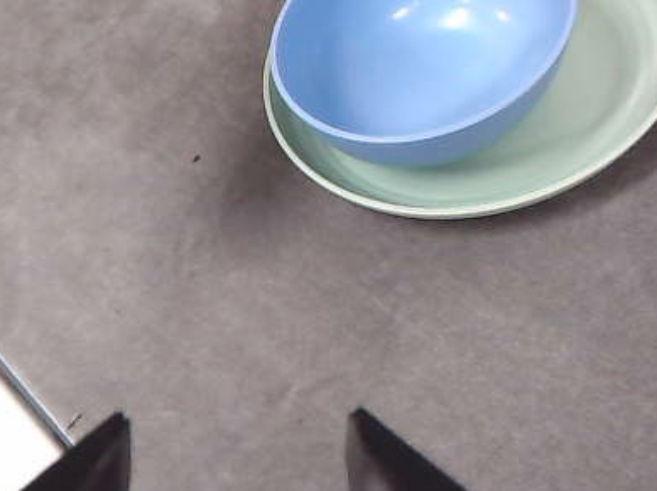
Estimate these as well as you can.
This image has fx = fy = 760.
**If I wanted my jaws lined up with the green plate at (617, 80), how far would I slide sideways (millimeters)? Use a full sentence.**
The off-center distance of the green plate at (617, 80) from the gripper centerline is 177 millimeters right.

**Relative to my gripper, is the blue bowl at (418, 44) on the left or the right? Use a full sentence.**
In the photo, the blue bowl at (418, 44) is found to the right of the gripper.

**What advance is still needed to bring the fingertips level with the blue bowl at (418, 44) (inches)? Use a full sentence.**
Along where the gripper points, the separation between its tips and the blue bowl at (418, 44) is 12.3 inches.

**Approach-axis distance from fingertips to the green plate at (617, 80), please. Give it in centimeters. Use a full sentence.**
Depth-wise, along the approach, the green plate at (617, 80) lies in front of the fingers by 25.5 centimeters.

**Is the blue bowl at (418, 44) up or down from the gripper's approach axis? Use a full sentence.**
In the gripper frame, pointing straight at the blue bowl at (418, 44) requires the gripper to move up.

